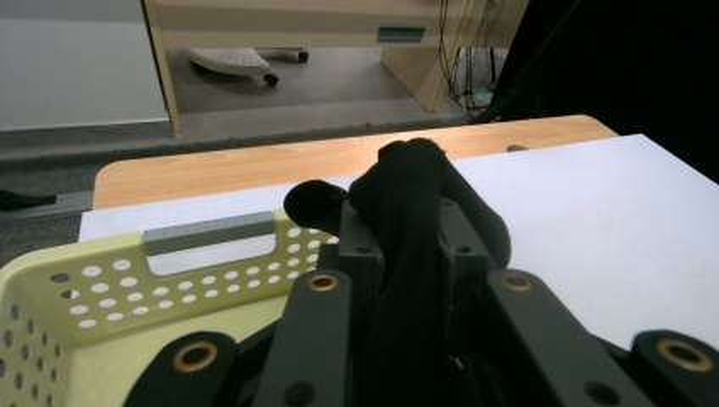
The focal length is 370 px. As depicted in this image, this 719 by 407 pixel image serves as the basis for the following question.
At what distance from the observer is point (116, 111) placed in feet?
4.013

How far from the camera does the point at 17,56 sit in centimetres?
101.4

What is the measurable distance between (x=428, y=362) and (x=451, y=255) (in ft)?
0.071

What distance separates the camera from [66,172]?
3.759ft

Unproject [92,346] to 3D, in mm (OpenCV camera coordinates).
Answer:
(-179, 96, 244)

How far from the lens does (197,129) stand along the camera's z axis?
4.593ft

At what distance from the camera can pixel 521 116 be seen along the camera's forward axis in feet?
5.174

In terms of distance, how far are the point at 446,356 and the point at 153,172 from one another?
41.2 cm

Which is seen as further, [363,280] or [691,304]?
[691,304]

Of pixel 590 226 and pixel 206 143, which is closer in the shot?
pixel 590 226

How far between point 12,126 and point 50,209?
326 millimetres

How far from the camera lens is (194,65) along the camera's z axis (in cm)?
175.0

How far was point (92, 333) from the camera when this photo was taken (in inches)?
9.46

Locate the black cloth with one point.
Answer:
(407, 190)

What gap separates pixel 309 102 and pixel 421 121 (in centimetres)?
52.6

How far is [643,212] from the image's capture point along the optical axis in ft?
1.512

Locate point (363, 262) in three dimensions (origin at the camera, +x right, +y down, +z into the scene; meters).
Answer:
(0.001, 0.013, 0.080)

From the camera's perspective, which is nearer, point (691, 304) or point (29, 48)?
point (691, 304)
